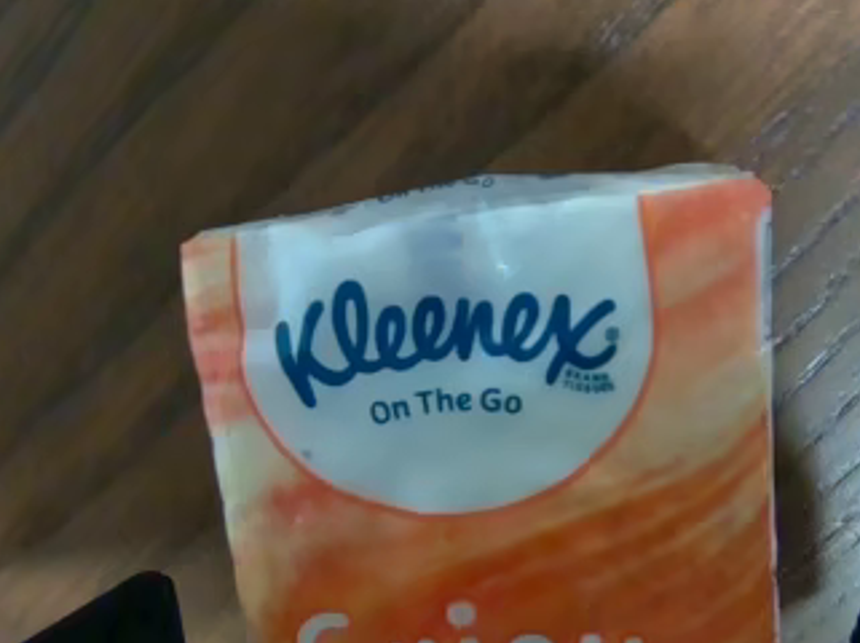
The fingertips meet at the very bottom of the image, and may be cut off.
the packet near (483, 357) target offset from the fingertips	Left: 0.1 cm, then up: 3.9 cm, then back: 1.0 cm.
